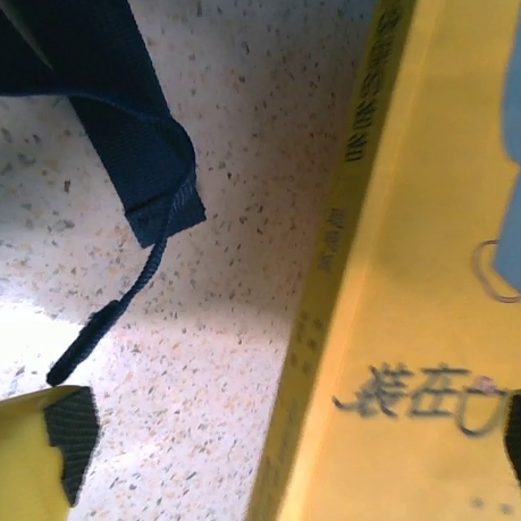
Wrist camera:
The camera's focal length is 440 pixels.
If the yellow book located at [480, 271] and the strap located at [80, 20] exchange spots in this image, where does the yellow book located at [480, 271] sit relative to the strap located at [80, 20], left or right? Left.
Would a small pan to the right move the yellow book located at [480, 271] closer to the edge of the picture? No.
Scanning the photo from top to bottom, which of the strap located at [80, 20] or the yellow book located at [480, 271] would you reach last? The yellow book.
